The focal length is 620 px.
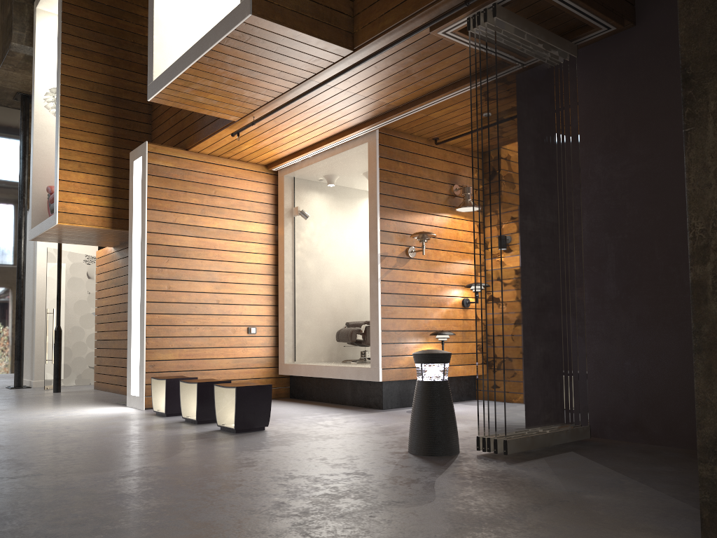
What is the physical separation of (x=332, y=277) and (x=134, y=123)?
3.35 m

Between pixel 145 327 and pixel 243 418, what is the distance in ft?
8.14

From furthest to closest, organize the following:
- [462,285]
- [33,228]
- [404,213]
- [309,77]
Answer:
[33,228] > [462,285] > [404,213] > [309,77]

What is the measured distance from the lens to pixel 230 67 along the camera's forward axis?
17.1 ft

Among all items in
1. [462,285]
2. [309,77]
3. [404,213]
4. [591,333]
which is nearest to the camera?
[591,333]

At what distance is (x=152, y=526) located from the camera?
259 cm

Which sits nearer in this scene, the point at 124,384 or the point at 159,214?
the point at 159,214

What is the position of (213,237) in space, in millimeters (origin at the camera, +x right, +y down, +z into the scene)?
(-1782, -775, 7644)

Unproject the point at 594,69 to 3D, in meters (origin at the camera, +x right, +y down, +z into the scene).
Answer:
(1.84, -1.80, 4.84)

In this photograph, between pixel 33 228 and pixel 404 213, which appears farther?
pixel 33 228

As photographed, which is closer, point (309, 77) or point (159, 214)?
point (309, 77)

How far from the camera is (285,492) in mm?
3152

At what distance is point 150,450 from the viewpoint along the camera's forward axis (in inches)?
173

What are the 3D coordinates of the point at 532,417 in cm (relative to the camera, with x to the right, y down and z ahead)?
(116, 78, 413)

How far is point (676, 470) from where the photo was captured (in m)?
3.56

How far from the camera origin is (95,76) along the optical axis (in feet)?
26.3

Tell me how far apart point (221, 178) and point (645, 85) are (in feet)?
16.4

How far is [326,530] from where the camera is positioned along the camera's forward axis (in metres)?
2.51

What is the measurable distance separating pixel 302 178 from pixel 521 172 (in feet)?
14.9

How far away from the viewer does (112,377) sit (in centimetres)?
940

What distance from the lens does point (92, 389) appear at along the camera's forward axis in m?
10.0

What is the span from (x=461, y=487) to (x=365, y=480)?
0.52 m

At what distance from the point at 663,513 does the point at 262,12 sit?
4.00 metres
